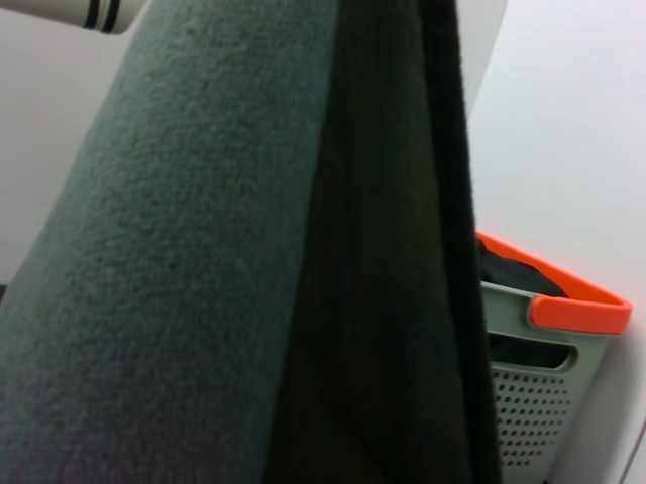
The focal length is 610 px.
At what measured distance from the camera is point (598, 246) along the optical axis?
600 millimetres

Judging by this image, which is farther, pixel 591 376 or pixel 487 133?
pixel 487 133

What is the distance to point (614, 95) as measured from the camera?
0.617 metres

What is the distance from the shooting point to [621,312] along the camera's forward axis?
1.665 ft

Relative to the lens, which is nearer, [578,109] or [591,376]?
[591,376]

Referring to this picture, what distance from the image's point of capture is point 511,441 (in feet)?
1.709

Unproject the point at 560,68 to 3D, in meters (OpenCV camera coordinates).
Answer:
(0.258, -0.197, 0.691)

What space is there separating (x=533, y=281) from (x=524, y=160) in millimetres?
226

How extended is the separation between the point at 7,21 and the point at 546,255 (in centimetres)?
60.9

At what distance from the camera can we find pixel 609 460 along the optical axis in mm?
545

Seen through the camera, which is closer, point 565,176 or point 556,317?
point 556,317

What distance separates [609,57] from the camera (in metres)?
0.631

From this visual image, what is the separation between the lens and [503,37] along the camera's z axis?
2.602 feet

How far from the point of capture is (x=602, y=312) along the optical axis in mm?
493

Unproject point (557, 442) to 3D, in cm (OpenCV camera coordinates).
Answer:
(20.1, 17.5, 54.4)

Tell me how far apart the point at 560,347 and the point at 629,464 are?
130 mm

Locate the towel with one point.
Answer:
(203, 262)

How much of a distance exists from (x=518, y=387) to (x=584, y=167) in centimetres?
26.1
